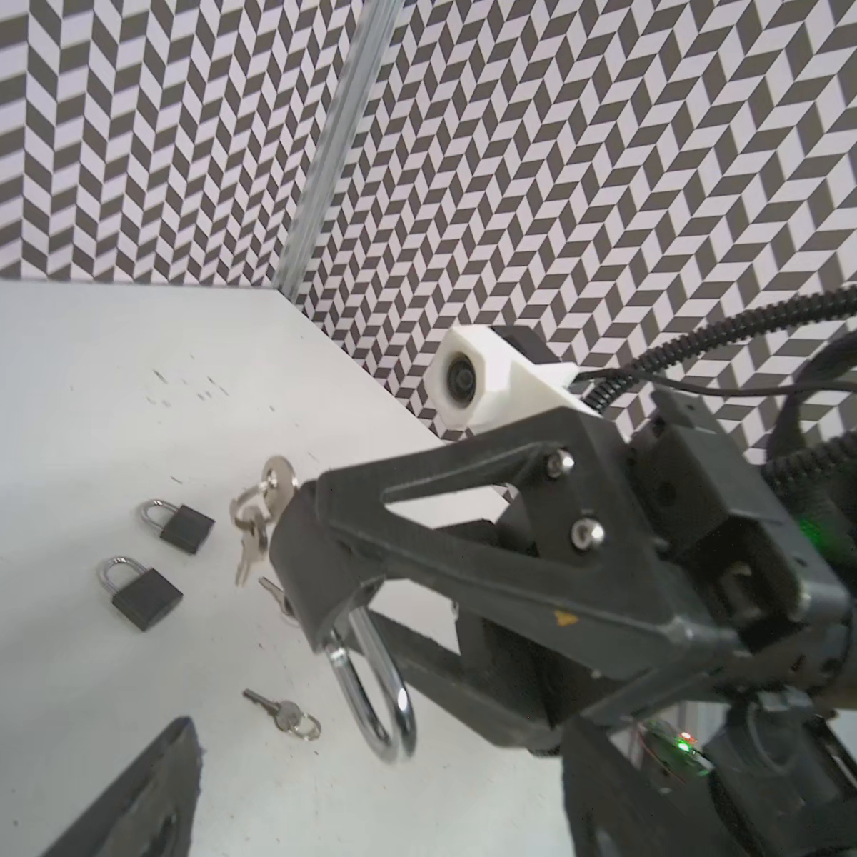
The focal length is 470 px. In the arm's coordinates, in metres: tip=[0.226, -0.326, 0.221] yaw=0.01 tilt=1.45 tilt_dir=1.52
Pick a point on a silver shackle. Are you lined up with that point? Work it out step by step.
Silver shackle: pixel (403, 712)
Spot straight below the gripper: below the image
Gap right in the image ≈ 0.008 m
Gap up in the image ≈ 0.010 m
Image right, in the arm's axes = (cos(yaw), sin(yaw)) = (cos(0.01), sin(0.01)) = (1.000, 0.010)
Image up, in the arm's axes = (-sin(yaw), cos(yaw)) = (-0.010, 1.000)
Move = gap right · image right + gap up · image up = 0.008 · (1.000, 0.010) + 0.010 · (-0.010, 1.000) = (0.008, 0.010) m
New position = tip + move = (0.226, -0.326) + (0.008, 0.010) = (0.234, -0.316) m
Length of the move = √(0.008² + 0.010²) = 0.013 m
Lined up (within 0.02 m)? 0.013 < 0.02, so yes
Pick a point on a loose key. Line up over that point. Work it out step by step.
Loose key: pixel (282, 715)
Spot straight below the gripper: below the image
Gap right in the image ≈ 0.033 m
Gap up in the image ≈ 0.120 m
Image right, in the arm's axes = (cos(yaw), sin(yaw)) = (cos(0.01), sin(0.01)) = (1.000, 0.010)
Image up, in the arm's axes = (-sin(yaw), cos(yaw)) = (-0.010, 1.000)
Move = gap right · image right + gap up · image up = 0.033 · (1.000, 0.010) + 0.120 · (-0.010, 1.000) = (0.032, 0.120) m
New position = tip + move = (0.226, -0.326) + (0.032, 0.120) = (0.258, -0.206) m
Length of the move = √(0.032² + 0.120²) = 0.124 m
Already lined up (within 0.02 m)? 0.124 ≥ 0.02, so no
